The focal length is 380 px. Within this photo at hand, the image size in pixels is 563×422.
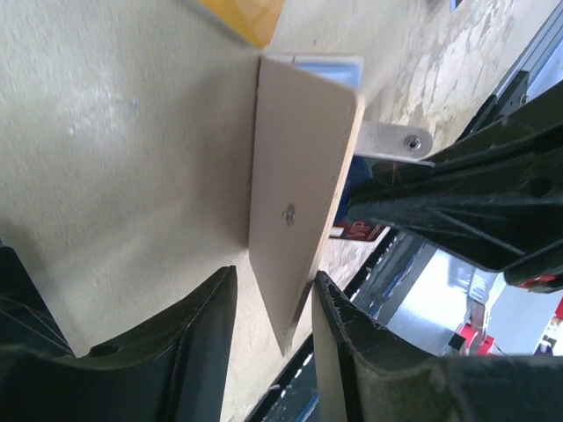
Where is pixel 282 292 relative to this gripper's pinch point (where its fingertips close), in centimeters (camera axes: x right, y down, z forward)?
(0.4, 0.9, 1.1)

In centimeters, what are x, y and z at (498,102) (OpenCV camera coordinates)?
(25.5, -12.7, 43.3)

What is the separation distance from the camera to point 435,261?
0.480 metres

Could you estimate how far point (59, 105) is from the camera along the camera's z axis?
0.123m

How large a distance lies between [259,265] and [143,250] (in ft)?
0.187

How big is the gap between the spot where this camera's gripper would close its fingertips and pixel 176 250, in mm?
57

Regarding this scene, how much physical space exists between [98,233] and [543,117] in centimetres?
17.5

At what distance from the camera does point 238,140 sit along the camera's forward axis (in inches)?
7.16

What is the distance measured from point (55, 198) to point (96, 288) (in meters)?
0.044

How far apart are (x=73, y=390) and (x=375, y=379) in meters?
0.034

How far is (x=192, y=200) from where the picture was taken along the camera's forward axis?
0.176 meters

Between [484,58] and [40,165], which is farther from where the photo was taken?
[484,58]

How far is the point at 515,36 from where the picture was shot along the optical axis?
40.6 centimetres

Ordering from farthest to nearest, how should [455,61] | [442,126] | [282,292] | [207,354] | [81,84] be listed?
[442,126] > [455,61] > [282,292] > [81,84] > [207,354]

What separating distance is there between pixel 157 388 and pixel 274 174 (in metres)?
0.116

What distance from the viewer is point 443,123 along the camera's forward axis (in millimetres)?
354

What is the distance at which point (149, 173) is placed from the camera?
0.155 meters

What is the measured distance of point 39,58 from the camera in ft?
0.377

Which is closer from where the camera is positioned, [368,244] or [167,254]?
[167,254]

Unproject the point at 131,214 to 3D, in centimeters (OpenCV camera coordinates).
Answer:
(-6.1, 0.2, 15.6)

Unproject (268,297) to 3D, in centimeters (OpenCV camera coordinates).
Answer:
(-0.6, 4.1, 17.9)

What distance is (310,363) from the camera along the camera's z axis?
1.078ft

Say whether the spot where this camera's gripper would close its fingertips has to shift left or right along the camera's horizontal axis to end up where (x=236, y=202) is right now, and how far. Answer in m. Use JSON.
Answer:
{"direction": "left", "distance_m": 0.020}

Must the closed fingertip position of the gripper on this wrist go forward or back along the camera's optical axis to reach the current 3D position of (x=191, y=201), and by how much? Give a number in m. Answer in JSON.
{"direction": "forward", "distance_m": 0.028}

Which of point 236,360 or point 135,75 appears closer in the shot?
point 135,75

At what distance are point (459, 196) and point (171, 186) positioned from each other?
0.393 feet

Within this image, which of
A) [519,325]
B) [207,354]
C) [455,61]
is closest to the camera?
[207,354]
